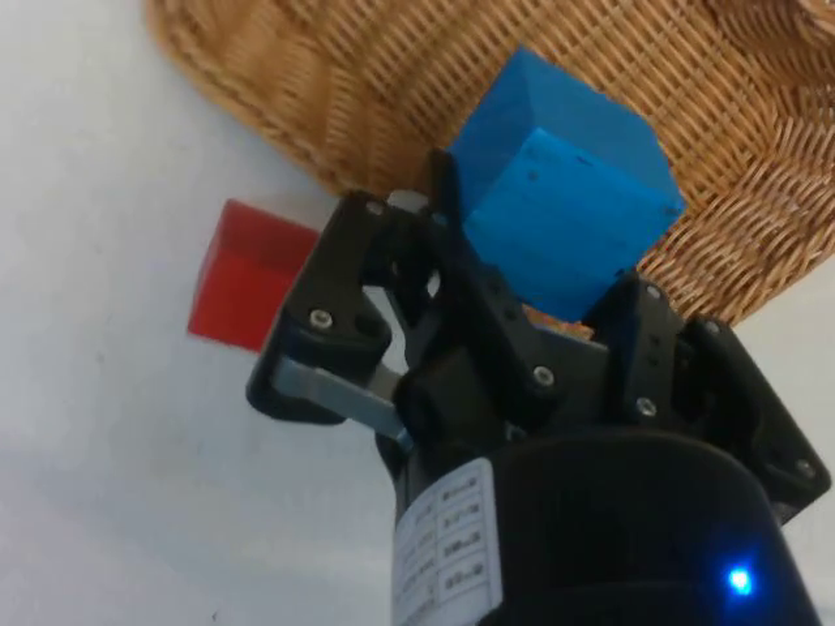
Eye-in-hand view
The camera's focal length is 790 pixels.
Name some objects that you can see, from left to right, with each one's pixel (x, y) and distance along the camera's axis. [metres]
red block: [253, 257], 0.360 m
wicker basket: [739, 95], 0.367 m

